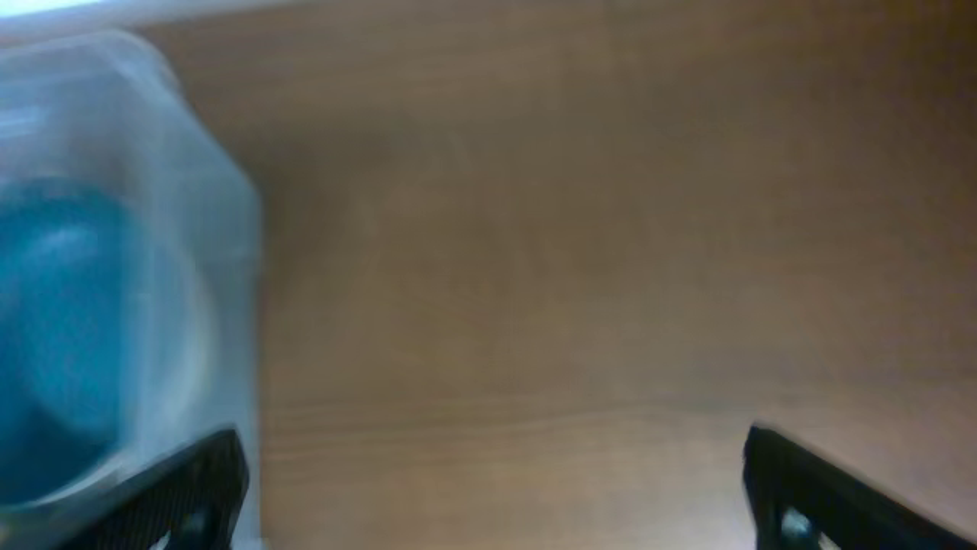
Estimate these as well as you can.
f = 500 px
Which side would I find the container at 130,208 on relative to my fingers, left or right? Use a full sentence.
To reach the container at 130,208, the hand has to go left.
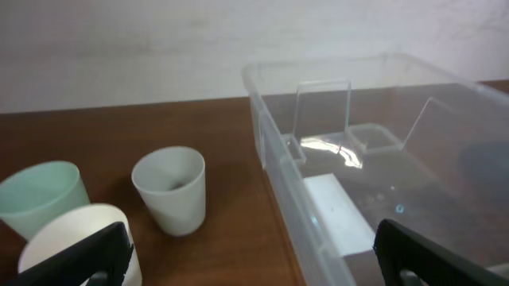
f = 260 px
Which side would I find the mint cup at 43,191 on relative to my fingers, left or right? Use a full sentence.
To reach the mint cup at 43,191, the hand has to go left.
